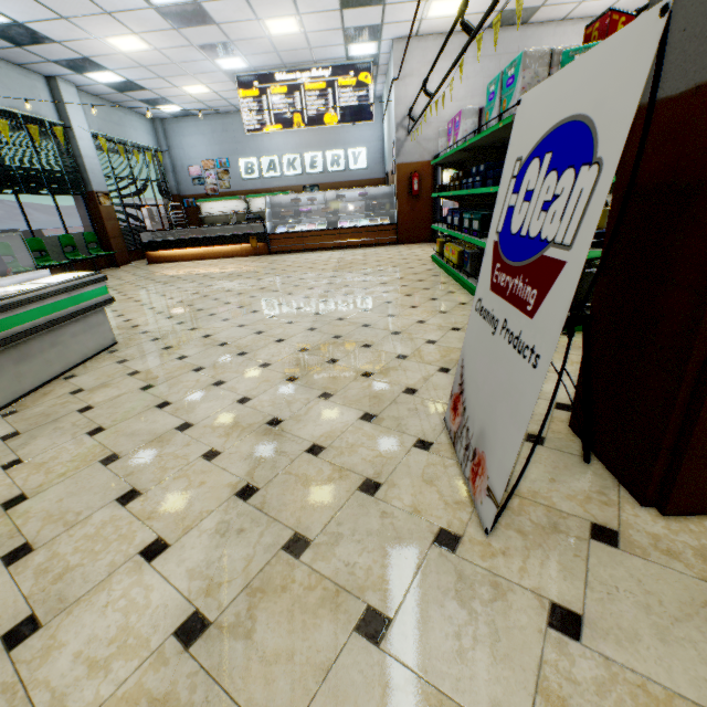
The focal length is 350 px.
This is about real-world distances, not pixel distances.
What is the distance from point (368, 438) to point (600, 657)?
1315mm

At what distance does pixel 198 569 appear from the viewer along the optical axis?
1425mm

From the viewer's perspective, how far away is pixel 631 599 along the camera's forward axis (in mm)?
1198

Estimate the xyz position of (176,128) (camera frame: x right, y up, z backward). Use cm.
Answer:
(-723, 917, -1442)

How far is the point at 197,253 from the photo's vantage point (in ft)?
36.6

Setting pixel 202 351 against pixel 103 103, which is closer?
pixel 202 351

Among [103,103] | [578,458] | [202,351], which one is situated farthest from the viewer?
[103,103]

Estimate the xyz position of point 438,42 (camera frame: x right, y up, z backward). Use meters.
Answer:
(2.13, 7.83, -8.91)

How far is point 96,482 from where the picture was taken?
77.0 inches

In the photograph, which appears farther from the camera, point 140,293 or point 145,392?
point 140,293

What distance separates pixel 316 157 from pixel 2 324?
14286 mm

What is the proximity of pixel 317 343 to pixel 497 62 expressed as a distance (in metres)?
9.95

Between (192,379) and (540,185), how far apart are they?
113 inches

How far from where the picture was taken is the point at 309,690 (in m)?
1.04

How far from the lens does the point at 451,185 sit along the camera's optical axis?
229 inches

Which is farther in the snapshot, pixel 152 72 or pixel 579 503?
pixel 152 72

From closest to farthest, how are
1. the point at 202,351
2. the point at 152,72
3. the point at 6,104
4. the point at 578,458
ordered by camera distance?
the point at 578,458
the point at 202,351
the point at 6,104
the point at 152,72

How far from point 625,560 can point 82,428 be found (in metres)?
3.16

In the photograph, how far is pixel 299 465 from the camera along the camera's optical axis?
195 cm

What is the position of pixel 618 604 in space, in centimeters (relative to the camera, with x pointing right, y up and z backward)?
(89, -84, -119)

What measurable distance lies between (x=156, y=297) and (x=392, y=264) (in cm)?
472

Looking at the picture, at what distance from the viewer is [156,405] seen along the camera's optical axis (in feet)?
8.86

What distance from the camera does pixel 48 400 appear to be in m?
2.93
